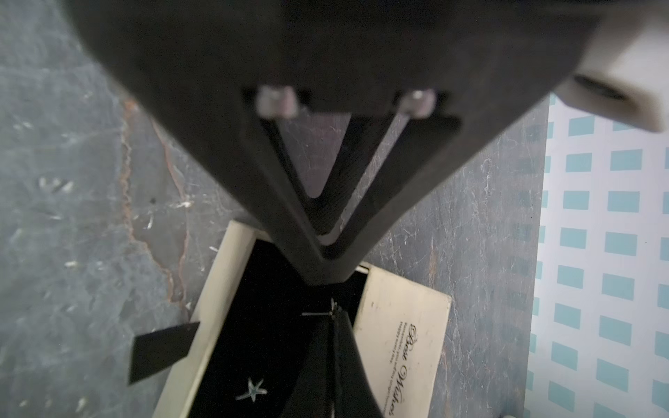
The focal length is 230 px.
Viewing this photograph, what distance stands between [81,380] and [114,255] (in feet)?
0.123

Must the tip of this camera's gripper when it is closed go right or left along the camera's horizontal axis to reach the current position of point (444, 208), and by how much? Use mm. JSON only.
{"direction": "right", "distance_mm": 102}

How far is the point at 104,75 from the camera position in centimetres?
7.6

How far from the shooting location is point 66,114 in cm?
7.1

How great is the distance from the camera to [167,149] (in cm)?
8.6

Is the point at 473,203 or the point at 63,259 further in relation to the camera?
the point at 473,203

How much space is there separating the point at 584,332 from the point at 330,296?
51.1cm

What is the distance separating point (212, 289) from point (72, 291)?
39 millimetres

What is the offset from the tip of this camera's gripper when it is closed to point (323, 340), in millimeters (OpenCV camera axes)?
(-2, -8, -18)

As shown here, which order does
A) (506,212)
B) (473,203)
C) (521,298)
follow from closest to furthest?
1. (473,203)
2. (506,212)
3. (521,298)

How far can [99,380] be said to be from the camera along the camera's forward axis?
77mm

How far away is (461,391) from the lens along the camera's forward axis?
9.53 inches

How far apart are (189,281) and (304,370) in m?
0.056

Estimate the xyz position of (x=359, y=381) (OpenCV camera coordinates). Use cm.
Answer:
(0.8, 4.5, 6.3)

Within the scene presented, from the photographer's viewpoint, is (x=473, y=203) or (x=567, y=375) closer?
(x=473, y=203)

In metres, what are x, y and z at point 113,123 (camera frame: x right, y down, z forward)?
(-0.072, -0.024, 0.077)

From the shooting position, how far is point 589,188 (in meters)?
0.391

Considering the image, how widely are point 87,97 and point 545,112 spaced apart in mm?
575

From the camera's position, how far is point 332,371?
0.233 ft

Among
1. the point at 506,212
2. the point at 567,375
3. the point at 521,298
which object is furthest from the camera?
the point at 567,375

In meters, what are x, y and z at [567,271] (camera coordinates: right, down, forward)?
(0.404, 0.110, 0.396)

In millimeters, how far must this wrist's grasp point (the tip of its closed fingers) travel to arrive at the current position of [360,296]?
20

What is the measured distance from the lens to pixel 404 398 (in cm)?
12.0

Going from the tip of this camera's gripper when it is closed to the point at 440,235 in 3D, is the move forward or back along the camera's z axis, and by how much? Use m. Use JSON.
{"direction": "forward", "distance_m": 0.111}

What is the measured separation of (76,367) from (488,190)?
330mm

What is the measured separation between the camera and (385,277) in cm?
11.0
